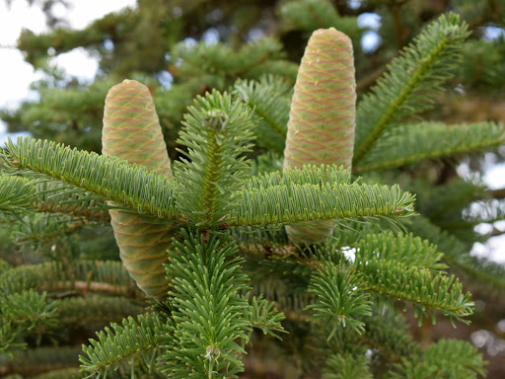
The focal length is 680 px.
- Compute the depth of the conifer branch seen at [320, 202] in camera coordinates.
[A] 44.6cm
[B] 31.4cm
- [A]
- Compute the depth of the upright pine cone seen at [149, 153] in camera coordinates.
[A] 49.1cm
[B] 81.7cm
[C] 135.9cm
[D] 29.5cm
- [A]
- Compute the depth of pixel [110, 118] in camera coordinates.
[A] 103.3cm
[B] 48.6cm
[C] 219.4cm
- [B]
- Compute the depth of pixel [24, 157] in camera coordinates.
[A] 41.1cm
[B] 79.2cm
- [A]
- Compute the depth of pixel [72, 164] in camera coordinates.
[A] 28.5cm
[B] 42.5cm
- [B]
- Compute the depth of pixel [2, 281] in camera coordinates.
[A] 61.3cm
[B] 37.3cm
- [A]
